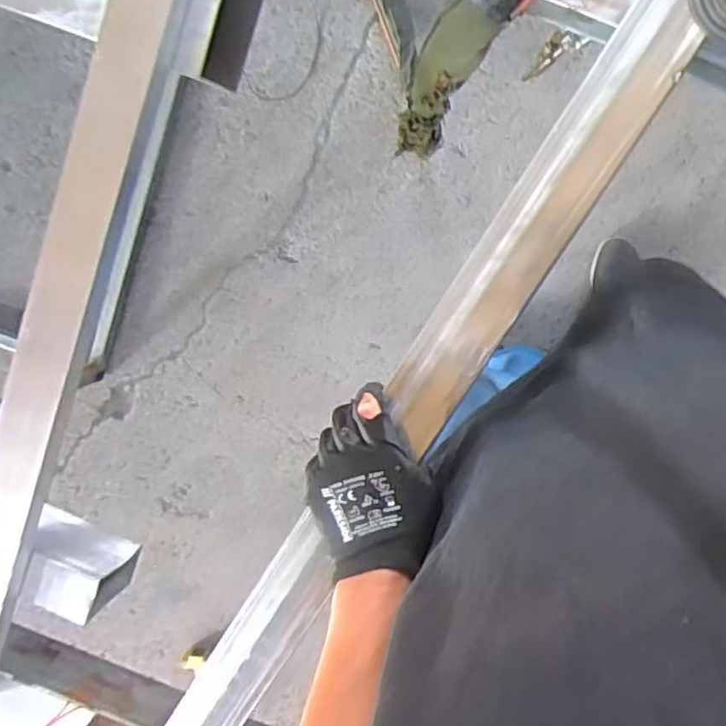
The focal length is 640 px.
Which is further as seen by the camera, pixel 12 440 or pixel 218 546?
pixel 218 546

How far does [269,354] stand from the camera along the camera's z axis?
4.665 ft

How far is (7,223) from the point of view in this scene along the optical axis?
4.628 feet

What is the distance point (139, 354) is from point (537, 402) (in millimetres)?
1123

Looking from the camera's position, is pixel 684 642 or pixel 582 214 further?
pixel 582 214

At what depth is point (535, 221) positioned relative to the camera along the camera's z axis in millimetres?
471

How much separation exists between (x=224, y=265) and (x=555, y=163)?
103.5 centimetres

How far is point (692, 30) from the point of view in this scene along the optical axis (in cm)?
40.9

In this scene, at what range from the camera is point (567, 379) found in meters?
0.503

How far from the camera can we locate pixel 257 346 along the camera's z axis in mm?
1416

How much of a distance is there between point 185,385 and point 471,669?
1257 mm

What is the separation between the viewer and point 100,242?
541 mm

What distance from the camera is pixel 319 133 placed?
50.26 inches

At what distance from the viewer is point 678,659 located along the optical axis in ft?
0.761

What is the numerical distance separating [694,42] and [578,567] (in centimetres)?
37.1

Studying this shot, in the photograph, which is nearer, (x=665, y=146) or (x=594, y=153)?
(x=594, y=153)

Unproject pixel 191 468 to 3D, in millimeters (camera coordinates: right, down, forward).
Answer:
(-361, 226, 1531)

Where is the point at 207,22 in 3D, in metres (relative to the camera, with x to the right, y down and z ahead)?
(-0.116, -0.263, 0.500)

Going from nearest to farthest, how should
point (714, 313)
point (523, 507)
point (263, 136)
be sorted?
point (523, 507) → point (714, 313) → point (263, 136)

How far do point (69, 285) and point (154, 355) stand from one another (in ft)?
3.054

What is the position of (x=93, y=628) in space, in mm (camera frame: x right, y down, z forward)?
(-597, 601, 1666)

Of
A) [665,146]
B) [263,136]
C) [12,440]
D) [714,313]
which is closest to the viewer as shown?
[714,313]

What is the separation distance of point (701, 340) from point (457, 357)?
0.608 feet
